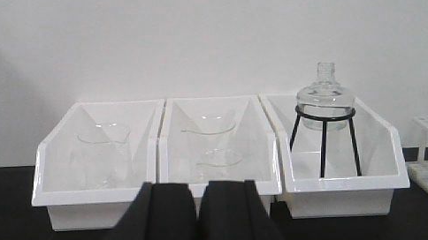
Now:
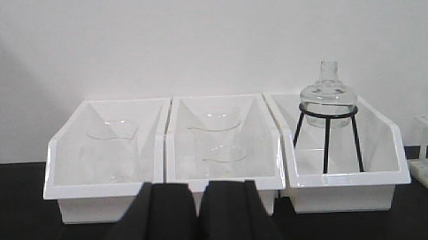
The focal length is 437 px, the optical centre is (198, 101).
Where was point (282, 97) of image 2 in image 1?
[278, 99]
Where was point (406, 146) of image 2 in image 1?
[404, 148]
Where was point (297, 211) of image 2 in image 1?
[294, 216]
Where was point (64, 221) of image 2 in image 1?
[54, 228]
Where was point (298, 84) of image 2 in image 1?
[294, 85]
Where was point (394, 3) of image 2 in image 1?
[392, 2]
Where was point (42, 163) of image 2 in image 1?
[31, 167]
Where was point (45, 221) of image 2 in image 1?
[33, 228]
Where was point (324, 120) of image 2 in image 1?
[321, 123]
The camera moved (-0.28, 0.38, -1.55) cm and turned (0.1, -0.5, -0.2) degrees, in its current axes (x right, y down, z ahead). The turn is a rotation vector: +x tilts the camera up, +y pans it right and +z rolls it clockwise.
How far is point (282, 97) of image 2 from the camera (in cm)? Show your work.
Same point in image 1: (278, 99)
Lens distortion: small
Corrected for the turn = (278, 99) rotated by (-0.1, 0.5, 0.2) degrees = (282, 100)
Shift in y = 100 - 97 = 3 px, too small to triangulate
Depth ~ 75.0 cm
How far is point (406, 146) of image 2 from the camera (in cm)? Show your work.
Same point in image 1: (404, 148)
Lens distortion: small
Corrected for the turn = (404, 148) rotated by (-0.1, 0.5, 0.2) degrees = (409, 150)
Shift in y = 150 - 146 = 4 px, too small to triangulate
Depth ~ 79.0 cm
